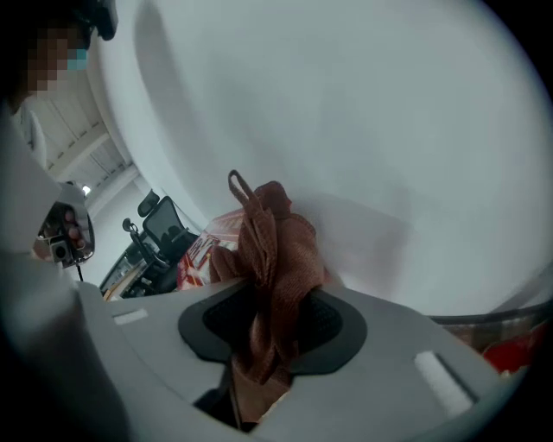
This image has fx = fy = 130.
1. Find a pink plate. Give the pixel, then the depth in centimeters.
I don't see a pink plate.
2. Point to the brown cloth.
272,249
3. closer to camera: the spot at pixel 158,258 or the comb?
There isn't a comb in this view.
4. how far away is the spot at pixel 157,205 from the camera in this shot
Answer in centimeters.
100.8 centimeters.
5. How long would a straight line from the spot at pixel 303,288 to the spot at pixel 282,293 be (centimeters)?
1.3 centimeters.
